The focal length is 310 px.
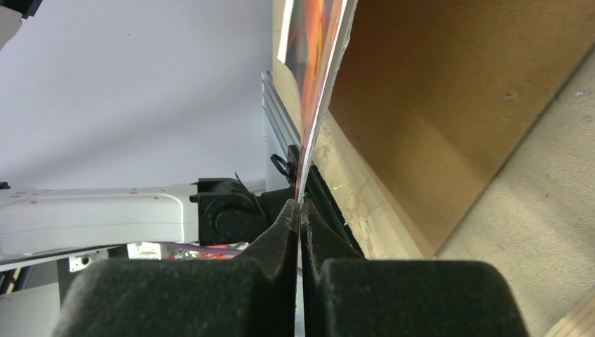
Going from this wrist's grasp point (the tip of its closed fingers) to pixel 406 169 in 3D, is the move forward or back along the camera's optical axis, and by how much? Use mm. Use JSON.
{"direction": "forward", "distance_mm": 55}

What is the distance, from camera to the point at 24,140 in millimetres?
520

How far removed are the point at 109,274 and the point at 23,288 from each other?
3061mm

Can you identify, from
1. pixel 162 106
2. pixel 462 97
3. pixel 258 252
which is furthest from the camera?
pixel 162 106

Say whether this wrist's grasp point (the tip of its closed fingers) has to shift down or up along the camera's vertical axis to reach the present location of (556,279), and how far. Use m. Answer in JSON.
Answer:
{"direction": "down", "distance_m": 0.028}

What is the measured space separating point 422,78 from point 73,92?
55.5 centimetres

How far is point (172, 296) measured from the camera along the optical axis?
0.032 meters

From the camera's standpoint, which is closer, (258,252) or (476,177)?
(258,252)

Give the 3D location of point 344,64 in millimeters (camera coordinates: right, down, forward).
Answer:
(36, -94, 263)

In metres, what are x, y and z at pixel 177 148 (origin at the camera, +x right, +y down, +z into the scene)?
(-0.260, -0.052, 0.628)

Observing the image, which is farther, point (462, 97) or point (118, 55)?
point (118, 55)

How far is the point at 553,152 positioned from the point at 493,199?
0.119 ft

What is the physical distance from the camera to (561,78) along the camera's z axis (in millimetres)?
108

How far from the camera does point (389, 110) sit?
21.0 centimetres

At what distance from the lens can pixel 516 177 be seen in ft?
0.434

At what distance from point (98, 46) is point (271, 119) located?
11.60 inches

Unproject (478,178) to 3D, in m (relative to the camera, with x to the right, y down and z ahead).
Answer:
(0.087, 0.002, 0.150)

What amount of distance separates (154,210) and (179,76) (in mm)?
301

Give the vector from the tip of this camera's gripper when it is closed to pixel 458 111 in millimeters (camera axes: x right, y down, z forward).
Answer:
(80, -46, 4)

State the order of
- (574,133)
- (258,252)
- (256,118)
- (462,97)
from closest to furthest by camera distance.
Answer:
(258,252) → (574,133) → (462,97) → (256,118)

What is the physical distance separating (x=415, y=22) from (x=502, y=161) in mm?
91

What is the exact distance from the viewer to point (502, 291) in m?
0.032

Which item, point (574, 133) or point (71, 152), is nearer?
point (574, 133)

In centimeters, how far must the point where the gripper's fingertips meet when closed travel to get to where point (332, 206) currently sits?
20.7

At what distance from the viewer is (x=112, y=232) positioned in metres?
0.321

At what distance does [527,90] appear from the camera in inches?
4.70

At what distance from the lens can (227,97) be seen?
0.591m
